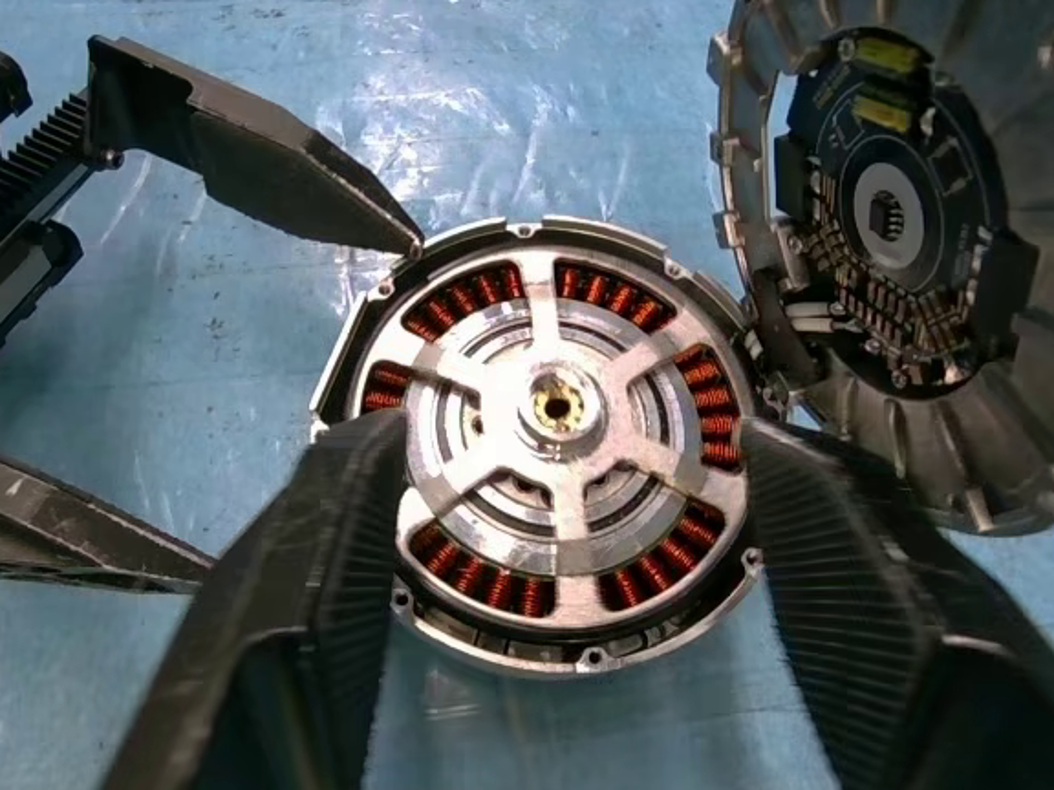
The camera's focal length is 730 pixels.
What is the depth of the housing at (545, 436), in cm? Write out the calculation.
True size ≈ 9.1 cm
Edges: (462, 227), (636, 662)
Size in the image = √((636 - 462)² + (662 - 227)²) = 469 px
Distance = focal length · true size / size in the image = 730 · 9.1 / 469 = 14.2 cm
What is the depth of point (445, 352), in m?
0.146
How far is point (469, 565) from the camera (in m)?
0.130
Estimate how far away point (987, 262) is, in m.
0.086
